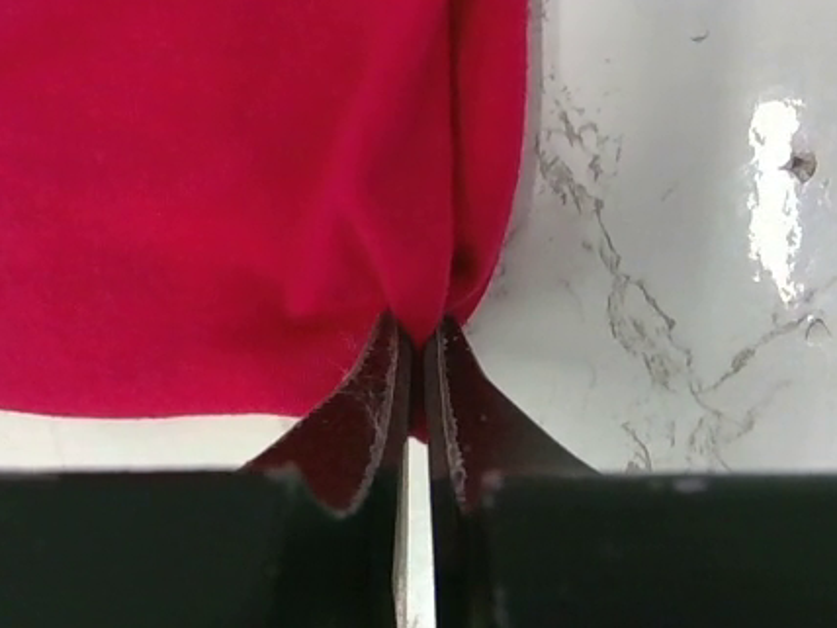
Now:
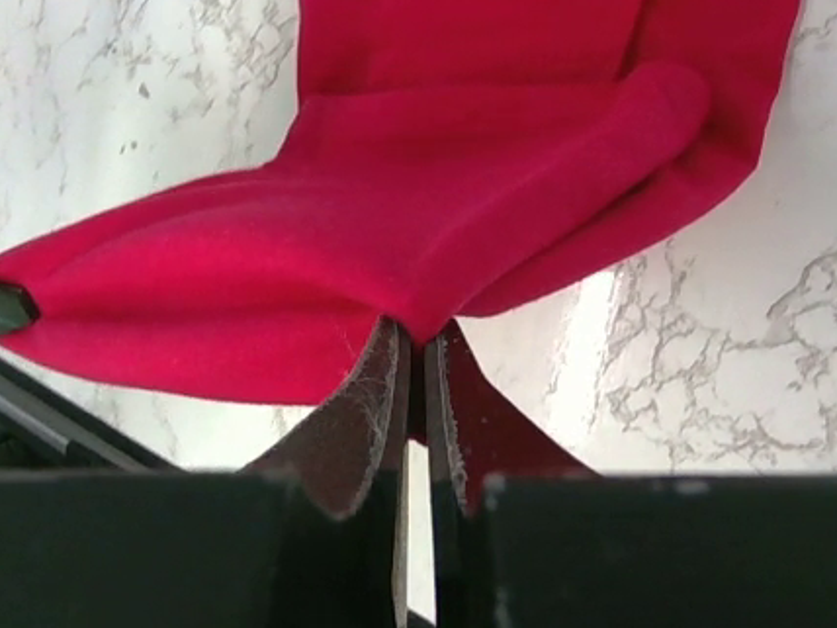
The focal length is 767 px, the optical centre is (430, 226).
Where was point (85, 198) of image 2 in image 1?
out of view
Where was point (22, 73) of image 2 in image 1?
out of view
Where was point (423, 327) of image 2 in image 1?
on the gripper
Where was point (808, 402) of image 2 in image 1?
out of view
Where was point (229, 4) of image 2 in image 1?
out of view
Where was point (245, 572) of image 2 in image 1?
on the gripper
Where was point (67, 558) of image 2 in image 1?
on the gripper
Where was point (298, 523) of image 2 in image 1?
on the gripper
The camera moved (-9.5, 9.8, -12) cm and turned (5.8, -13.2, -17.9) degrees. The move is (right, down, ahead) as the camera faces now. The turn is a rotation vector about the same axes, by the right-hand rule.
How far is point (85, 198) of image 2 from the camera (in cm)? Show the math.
Match in image 1: out of view, so can't triangulate
Depth by eye ≈ 49.5 cm
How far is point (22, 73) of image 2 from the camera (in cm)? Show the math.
Match in image 1: out of view, so can't triangulate
Depth by eye ≈ 52.7 cm
